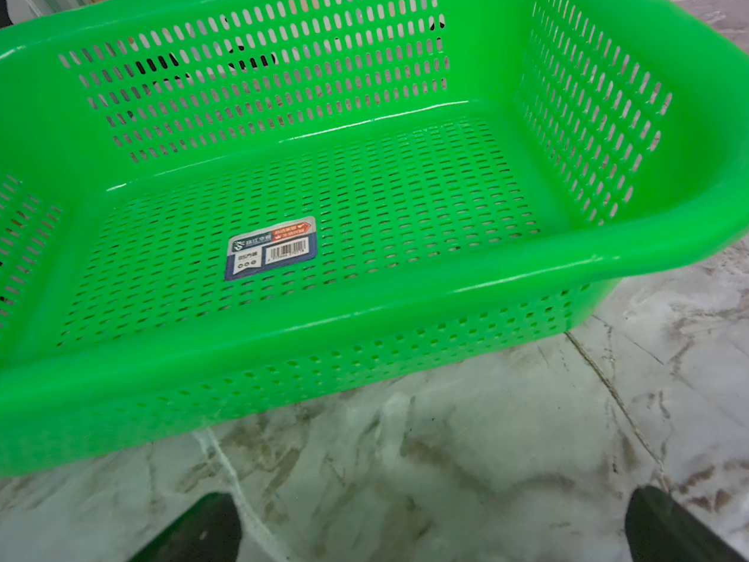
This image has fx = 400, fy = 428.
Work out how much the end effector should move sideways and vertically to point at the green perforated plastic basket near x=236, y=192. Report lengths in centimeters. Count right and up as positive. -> [-13.5, 1.4]
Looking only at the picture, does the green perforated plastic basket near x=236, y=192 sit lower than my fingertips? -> no
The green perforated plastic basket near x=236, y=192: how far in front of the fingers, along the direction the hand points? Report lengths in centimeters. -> 20.7
